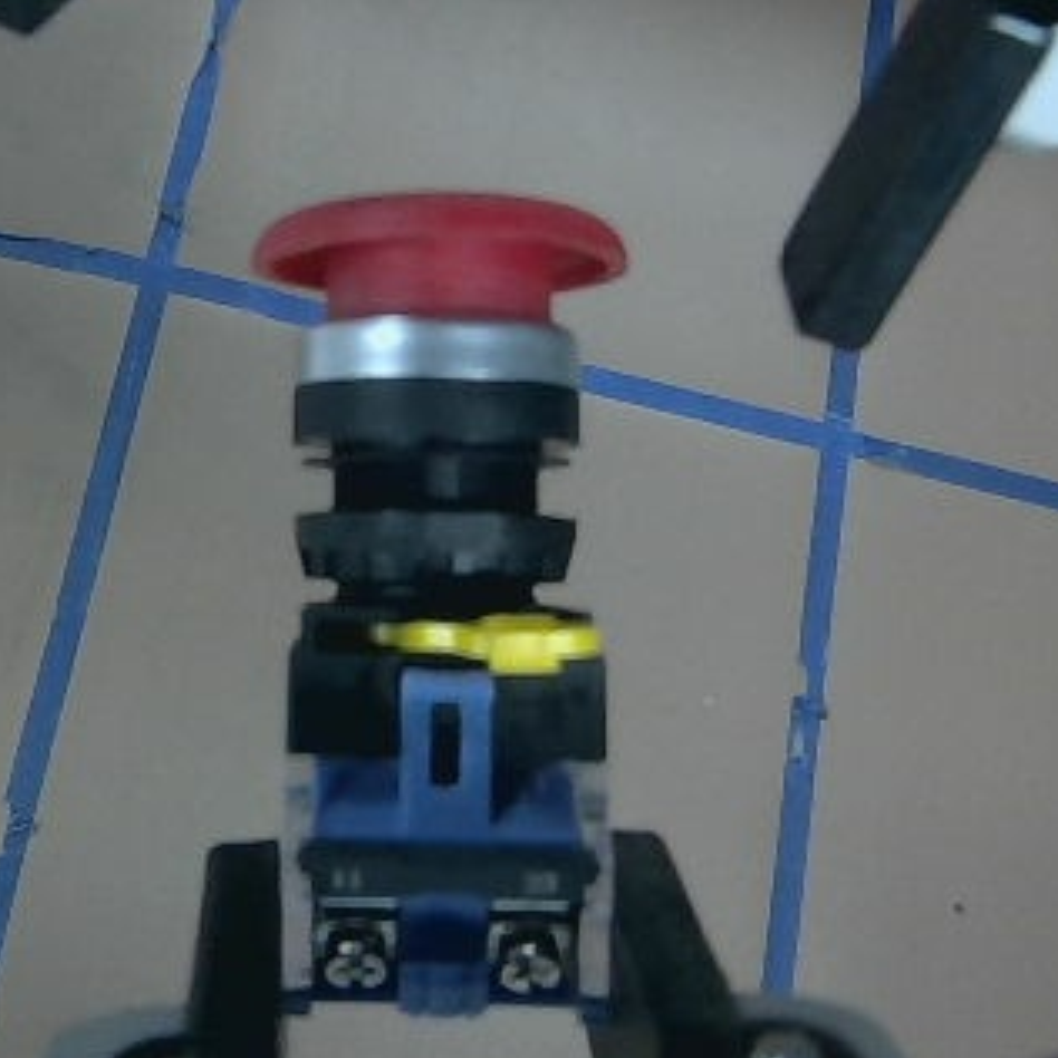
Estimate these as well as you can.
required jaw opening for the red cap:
1.2 cm
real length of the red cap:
3.7 cm
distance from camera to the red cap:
15.2 cm
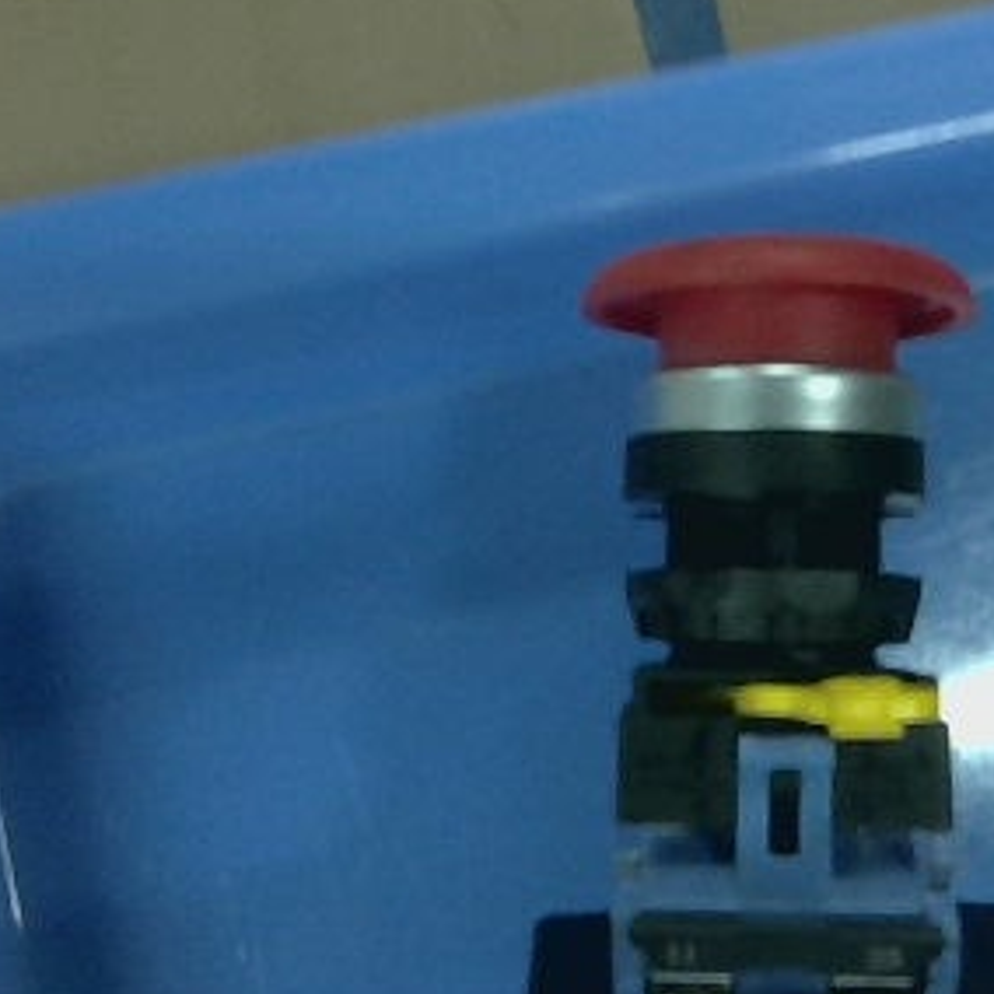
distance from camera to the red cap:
15.0 cm
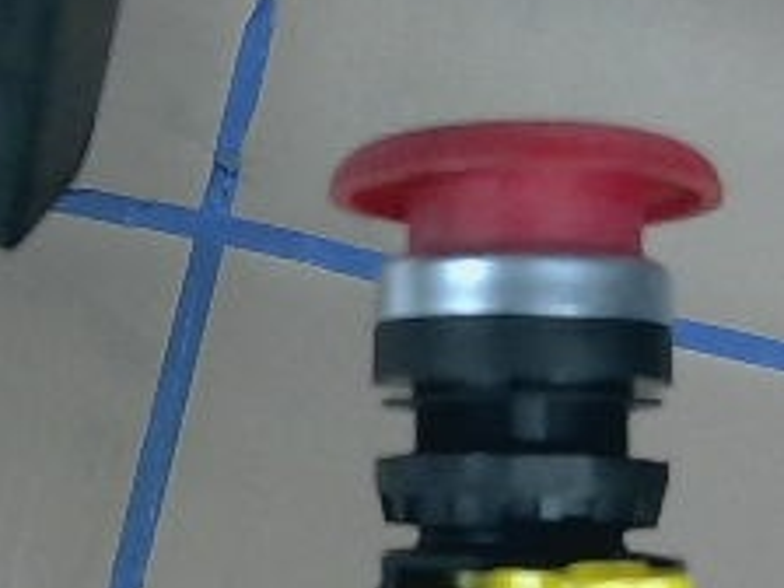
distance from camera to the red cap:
15.7 cm
